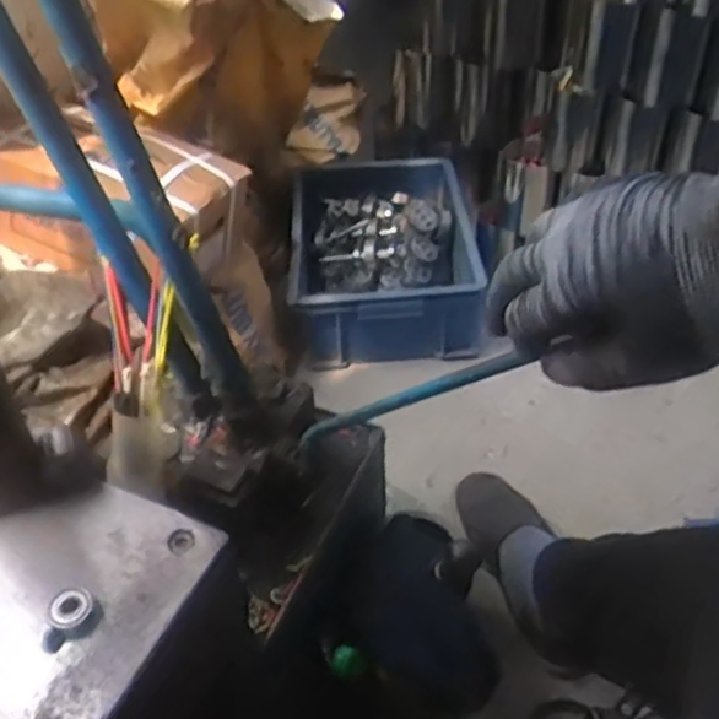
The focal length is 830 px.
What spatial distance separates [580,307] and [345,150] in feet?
4.059

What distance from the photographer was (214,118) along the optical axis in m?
1.220

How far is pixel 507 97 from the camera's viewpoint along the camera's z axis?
53.47 inches

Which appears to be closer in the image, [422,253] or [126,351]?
[126,351]

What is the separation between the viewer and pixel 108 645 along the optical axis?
0.545m

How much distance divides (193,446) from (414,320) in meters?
0.572

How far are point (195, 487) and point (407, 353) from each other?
0.632 meters

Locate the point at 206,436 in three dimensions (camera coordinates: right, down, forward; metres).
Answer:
(-0.142, 0.071, 0.772)

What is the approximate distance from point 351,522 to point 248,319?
1.403ft

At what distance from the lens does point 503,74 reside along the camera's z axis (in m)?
1.337

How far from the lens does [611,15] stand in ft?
3.487

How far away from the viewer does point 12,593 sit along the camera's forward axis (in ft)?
1.875

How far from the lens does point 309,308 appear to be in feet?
4.096

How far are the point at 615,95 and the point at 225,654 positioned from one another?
860 millimetres

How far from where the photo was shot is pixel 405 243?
1.373 metres

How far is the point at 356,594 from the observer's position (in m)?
0.809

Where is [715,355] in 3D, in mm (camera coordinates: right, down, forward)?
(156, -2, 373)

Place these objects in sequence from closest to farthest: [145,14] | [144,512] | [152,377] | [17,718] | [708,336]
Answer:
[708,336] → [17,718] → [144,512] → [152,377] → [145,14]

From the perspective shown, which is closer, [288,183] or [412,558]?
[412,558]

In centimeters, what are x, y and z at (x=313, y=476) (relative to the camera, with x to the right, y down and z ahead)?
(-4.6, 11.7, 83.5)

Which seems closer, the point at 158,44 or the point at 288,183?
the point at 158,44

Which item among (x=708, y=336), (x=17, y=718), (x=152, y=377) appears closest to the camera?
(x=708, y=336)

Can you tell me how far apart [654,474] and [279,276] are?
63.8cm
